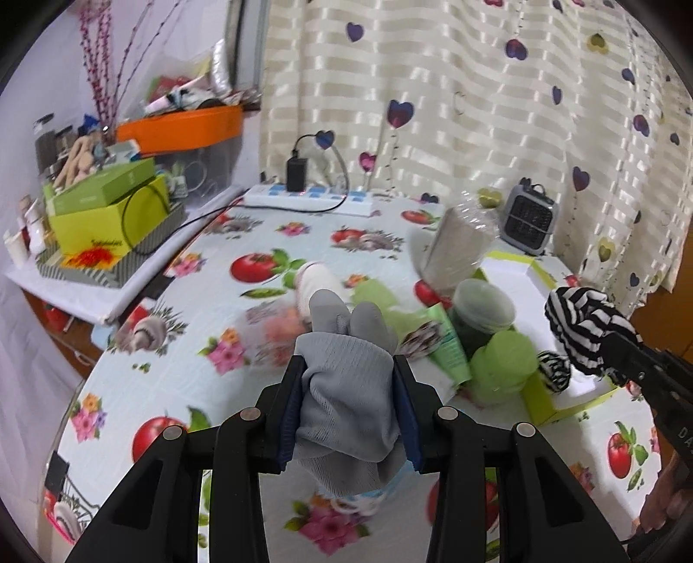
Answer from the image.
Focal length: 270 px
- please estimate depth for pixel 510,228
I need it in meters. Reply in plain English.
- In this image, the depth of pixel 510,228 is roughly 0.487 m.
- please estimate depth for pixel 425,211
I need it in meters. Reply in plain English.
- In this image, the depth of pixel 425,211 is roughly 0.572 m.
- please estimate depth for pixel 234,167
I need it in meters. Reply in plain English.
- In this image, the depth of pixel 234,167 is roughly 0.596 m.
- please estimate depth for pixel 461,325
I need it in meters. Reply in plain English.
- In this image, the depth of pixel 461,325 is roughly 0.243 m.
